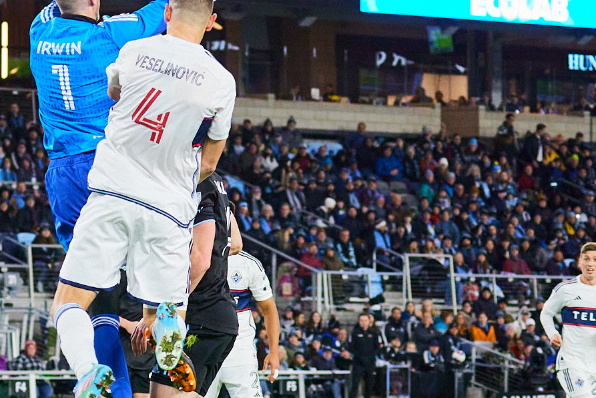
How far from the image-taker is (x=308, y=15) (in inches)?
1919

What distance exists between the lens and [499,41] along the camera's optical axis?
53.2 meters

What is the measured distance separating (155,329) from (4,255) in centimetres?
2507

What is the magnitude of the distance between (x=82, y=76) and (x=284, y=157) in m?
30.8

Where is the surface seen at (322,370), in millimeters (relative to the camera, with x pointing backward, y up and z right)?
(-32630, -3501, 498)

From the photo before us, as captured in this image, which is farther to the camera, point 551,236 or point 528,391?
point 551,236

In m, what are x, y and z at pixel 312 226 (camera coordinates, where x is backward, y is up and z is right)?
(-37.55, -0.65, 0.32)

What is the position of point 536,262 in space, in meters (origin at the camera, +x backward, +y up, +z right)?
(-39.49, -1.56, 5.80)

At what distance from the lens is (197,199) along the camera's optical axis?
834cm

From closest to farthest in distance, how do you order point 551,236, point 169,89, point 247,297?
point 169,89
point 247,297
point 551,236

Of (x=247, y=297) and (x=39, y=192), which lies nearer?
(x=247, y=297)

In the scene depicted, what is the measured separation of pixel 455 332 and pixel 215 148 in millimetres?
26875

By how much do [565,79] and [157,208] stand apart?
1952 inches

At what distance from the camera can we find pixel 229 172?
130ft

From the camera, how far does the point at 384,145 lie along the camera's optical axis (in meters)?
43.7

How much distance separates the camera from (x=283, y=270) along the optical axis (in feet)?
115

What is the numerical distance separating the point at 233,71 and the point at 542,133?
945cm

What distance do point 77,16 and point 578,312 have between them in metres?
10.1

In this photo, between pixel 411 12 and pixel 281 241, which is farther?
pixel 411 12

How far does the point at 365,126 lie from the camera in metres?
47.1

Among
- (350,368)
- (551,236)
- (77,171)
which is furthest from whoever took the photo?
(551,236)

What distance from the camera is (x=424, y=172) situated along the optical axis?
1694 inches

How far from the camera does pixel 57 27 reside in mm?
9637
